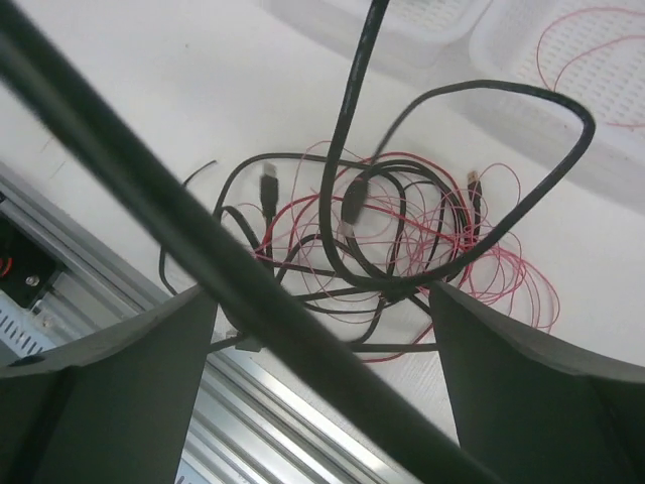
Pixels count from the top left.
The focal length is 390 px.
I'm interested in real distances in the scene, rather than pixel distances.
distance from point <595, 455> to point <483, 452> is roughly 0.043 metres
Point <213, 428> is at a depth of 0.426 metres.
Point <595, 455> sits 0.062 metres from the camera.
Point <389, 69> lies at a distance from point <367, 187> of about 0.152 metres.
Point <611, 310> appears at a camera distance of 0.393 metres.
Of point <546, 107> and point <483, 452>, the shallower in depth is point <483, 452>.
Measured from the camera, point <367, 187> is 0.451 metres away.
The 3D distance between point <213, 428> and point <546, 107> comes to 0.456 metres.
